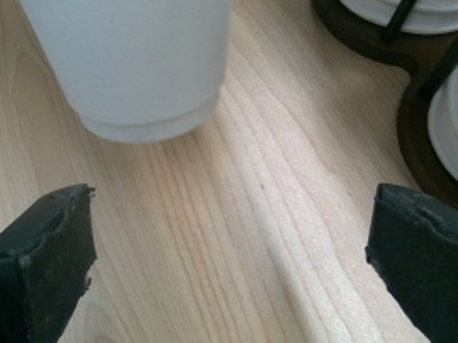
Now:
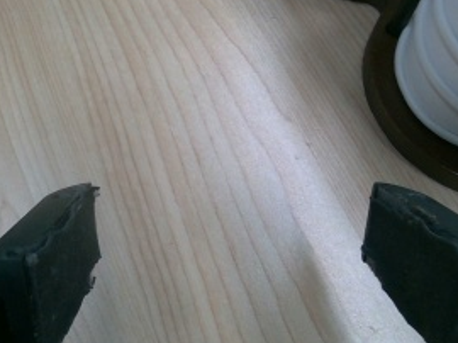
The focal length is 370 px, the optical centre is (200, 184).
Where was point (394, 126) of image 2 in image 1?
[429, 180]
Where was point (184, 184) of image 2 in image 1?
[239, 228]
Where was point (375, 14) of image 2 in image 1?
[406, 76]
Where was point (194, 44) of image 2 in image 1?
[243, 100]
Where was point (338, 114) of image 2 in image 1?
[376, 167]
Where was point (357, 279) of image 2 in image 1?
[399, 318]
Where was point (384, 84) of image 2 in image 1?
[418, 142]
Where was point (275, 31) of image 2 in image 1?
[316, 90]
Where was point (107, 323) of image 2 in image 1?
out of view
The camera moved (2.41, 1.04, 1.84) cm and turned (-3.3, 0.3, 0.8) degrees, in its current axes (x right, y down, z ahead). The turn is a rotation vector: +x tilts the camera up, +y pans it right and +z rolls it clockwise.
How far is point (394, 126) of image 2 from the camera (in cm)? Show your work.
In image 1: (429, 180)
Lens distortion: small
With the camera's turn undone = (429, 180) rotated by (3.3, -0.3, -0.8) degrees = (427, 156)
Shift in x = 427 - 394 = 33 px
Pixels from centre = 427 - 200 = 227 px
Depth = (focal length × move right - pixels from centre × move ahead) / shift = (370 × 2.41 - 227 × 1.84) / 33 = (891.7 - 417.68) / 33 = 474.02 / 33 = 14.4 cm
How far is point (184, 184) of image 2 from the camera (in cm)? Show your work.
In image 1: (239, 228)
Lens distortion: small
With the camera's turn undone = (239, 228) rotated by (3.3, -0.3, -0.8) degrees = (237, 206)
Shift in x = 237 - 184 = 53 px
Pixels from centre = 237 - 200 = 37 px
Depth = (focal length × move right - pixels from centre × move ahead) / shift = (370 × 2.41 - 37 × 1.84) / 53 = (891.7 - 68.08) / 53 = 823.62 / 53 = 15.5 cm
